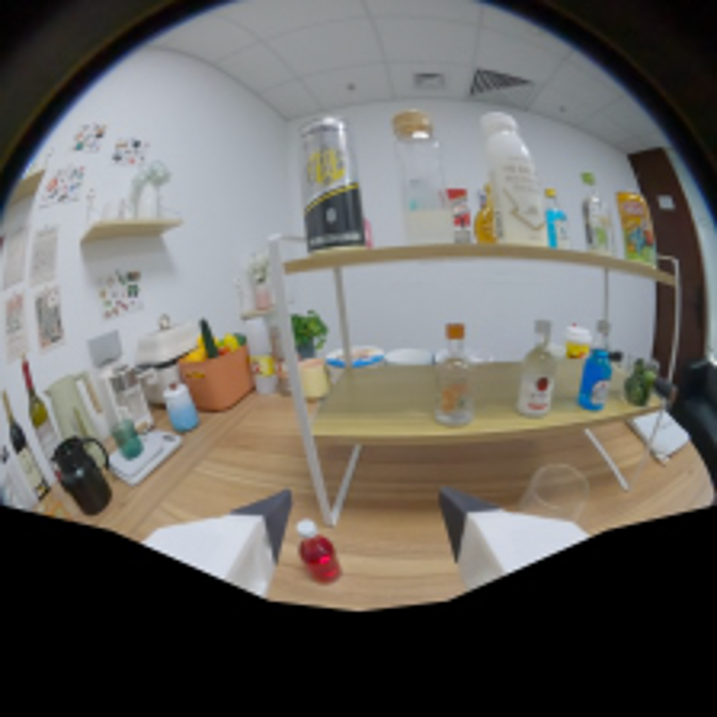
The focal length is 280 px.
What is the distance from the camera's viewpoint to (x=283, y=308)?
0.236 meters

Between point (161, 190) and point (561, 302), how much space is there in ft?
8.553

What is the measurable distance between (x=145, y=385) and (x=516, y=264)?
2.269m

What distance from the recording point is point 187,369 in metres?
0.652

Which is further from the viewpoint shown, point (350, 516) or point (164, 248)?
point (164, 248)

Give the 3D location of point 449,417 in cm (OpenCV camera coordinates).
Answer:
(8.8, 5.5, 25.6)

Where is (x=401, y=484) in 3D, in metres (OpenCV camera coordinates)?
(0.066, 0.191, 0.397)

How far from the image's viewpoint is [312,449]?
282 millimetres

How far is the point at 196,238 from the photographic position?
1000mm

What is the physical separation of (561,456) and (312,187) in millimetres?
535

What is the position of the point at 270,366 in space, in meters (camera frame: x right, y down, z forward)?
(-0.248, 0.017, 0.761)

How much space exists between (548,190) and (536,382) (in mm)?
268

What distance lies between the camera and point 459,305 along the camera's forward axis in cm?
194.1

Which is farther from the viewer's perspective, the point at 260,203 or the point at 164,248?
the point at 260,203

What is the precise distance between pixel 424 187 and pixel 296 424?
541 mm

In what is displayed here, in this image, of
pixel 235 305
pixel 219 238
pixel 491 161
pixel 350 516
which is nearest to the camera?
pixel 491 161

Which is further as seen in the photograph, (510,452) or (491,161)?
(510,452)

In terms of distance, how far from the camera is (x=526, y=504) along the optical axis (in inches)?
7.30

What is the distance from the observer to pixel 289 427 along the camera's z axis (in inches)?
23.60

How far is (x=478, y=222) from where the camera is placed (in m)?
0.298

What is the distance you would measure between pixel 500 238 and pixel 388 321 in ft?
6.166

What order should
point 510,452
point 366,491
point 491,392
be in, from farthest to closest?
point 510,452, point 366,491, point 491,392

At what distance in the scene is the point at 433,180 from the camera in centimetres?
19.9
